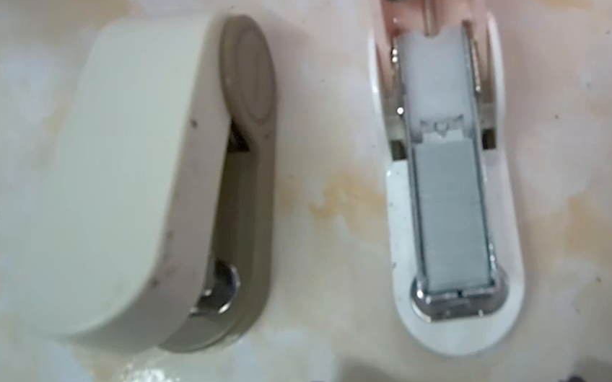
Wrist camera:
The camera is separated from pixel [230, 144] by 0.115 meters.
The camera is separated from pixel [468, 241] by 0.090 meters.
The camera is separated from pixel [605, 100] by 0.102 meters.
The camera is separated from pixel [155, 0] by 0.145 meters.
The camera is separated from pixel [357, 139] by 0.119 meters.
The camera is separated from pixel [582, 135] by 0.103 meters.
